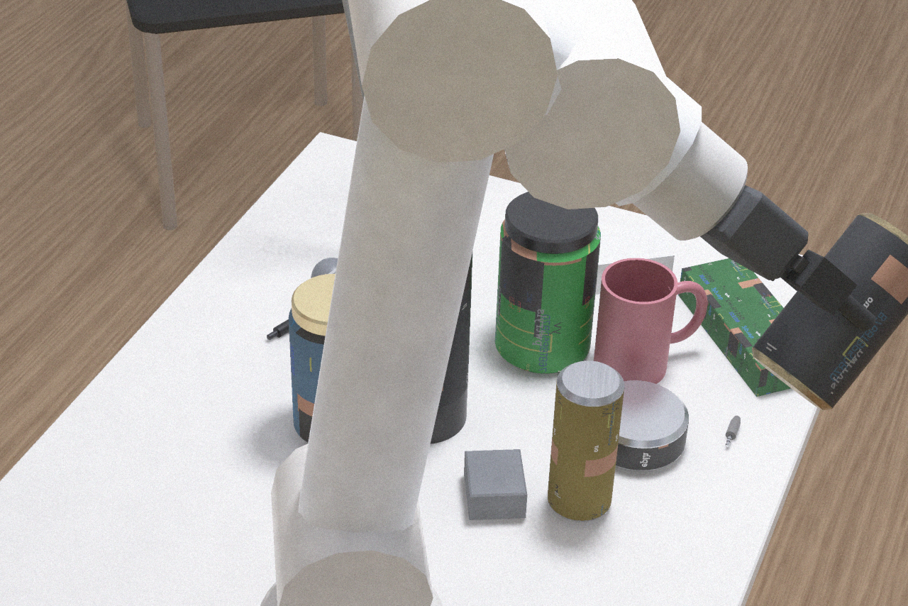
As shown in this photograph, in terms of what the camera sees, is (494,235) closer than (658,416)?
No

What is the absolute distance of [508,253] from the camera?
1469mm

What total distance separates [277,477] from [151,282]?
1998 millimetres

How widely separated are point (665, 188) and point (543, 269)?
0.412 meters

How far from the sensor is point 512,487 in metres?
1.378

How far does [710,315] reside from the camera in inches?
61.87

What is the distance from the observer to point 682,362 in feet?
5.094

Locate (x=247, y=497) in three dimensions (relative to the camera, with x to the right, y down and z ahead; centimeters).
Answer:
(-17.1, 16.1, 140.3)

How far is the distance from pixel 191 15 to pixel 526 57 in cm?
221.2

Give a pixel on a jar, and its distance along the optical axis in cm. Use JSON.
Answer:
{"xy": [546, 284], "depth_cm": 146.6}

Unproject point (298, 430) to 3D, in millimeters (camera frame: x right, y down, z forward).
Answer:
(-133, 109, 1452)

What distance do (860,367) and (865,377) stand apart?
194.6 centimetres

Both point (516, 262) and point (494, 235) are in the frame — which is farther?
point (494, 235)

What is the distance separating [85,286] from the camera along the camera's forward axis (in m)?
3.156

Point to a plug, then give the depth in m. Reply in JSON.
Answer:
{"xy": [733, 429], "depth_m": 1.469}

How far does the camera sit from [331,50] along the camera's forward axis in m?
3.861

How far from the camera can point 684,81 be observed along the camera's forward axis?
3792 mm

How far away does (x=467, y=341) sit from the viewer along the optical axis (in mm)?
1422

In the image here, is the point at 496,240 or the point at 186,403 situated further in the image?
the point at 496,240
